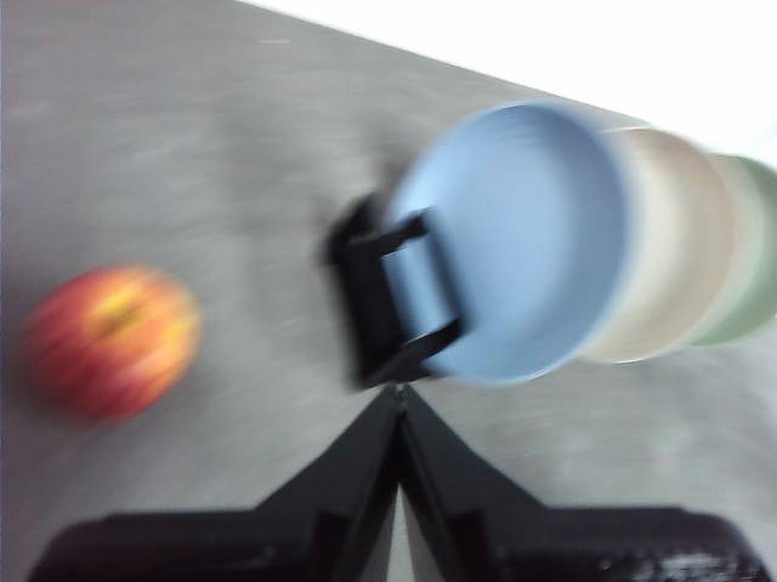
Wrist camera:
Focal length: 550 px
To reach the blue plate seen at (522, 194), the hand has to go right.
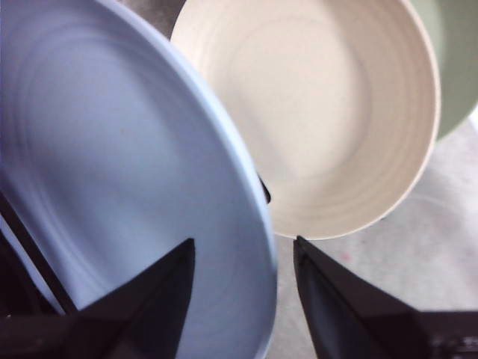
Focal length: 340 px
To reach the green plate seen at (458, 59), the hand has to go right.
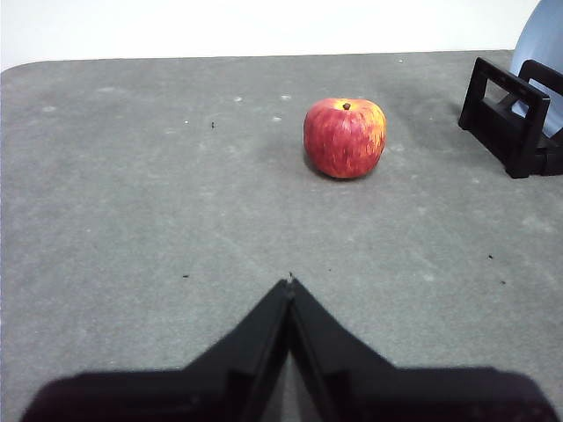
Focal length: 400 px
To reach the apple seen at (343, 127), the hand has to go right.
